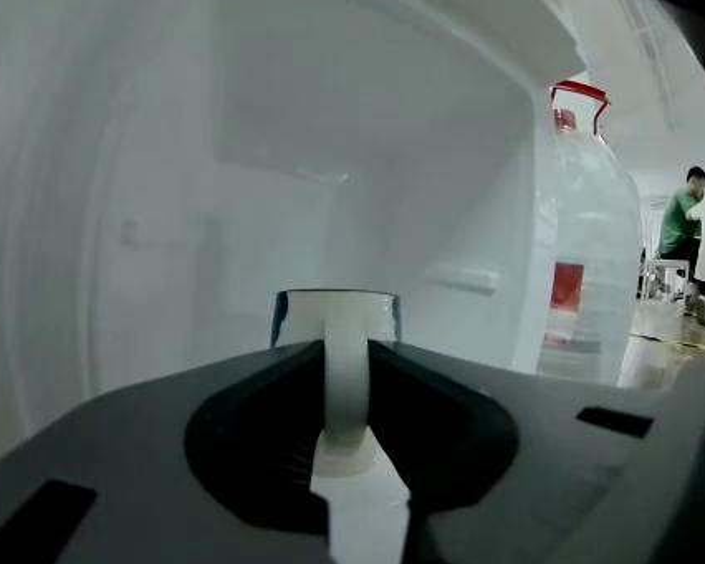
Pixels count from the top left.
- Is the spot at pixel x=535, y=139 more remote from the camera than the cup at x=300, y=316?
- yes
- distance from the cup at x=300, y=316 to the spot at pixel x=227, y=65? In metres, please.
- 0.183 metres
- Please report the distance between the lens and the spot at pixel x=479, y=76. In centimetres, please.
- 12.5 centimetres
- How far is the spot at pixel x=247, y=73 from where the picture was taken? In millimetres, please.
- 142 millimetres
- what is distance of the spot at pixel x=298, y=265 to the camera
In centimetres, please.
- 24.8 centimetres
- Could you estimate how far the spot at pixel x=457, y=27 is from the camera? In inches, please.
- 3.7 inches
